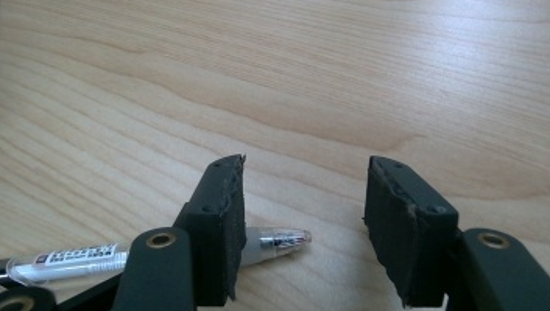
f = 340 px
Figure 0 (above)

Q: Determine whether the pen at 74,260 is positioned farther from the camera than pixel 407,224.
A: yes
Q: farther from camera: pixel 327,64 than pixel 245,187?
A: yes
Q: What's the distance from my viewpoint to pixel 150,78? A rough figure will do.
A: 16 cm
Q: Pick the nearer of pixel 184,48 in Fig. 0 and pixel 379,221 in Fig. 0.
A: pixel 379,221 in Fig. 0
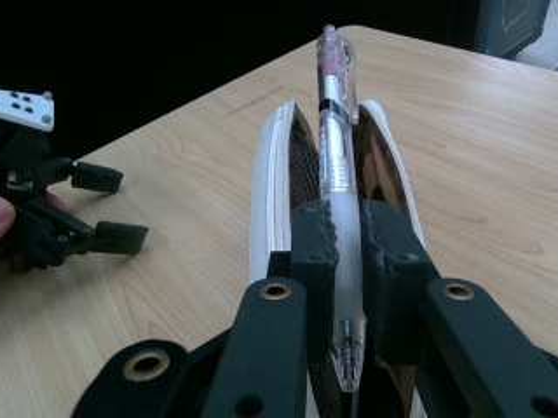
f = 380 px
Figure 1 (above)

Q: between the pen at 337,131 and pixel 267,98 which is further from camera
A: pixel 267,98
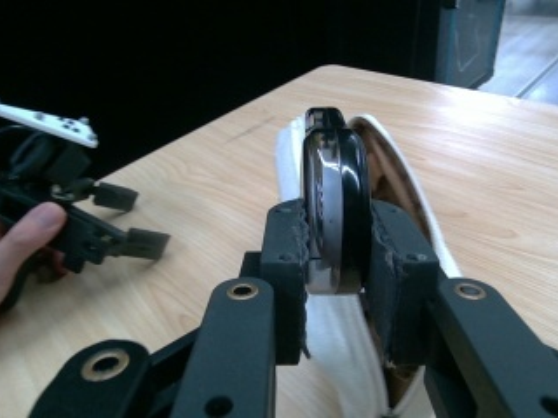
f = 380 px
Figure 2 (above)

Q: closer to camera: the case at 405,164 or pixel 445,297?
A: pixel 445,297
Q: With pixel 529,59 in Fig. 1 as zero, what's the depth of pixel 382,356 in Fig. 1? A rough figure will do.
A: -148 cm
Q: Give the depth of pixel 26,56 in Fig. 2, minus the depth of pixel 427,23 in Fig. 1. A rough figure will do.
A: -45 cm
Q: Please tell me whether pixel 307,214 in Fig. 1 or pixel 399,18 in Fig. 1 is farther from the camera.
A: pixel 399,18 in Fig. 1
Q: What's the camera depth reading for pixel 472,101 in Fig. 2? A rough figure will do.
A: 48 cm
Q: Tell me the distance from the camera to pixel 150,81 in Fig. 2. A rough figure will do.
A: 101 cm
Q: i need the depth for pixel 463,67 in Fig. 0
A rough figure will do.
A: 15 cm
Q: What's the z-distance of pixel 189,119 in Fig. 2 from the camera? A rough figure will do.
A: 113 cm
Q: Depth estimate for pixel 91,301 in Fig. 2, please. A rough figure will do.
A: 33 cm
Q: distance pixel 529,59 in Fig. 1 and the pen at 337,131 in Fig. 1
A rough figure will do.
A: 190 cm
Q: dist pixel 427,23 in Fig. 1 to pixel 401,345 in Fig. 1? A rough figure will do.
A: 145 cm
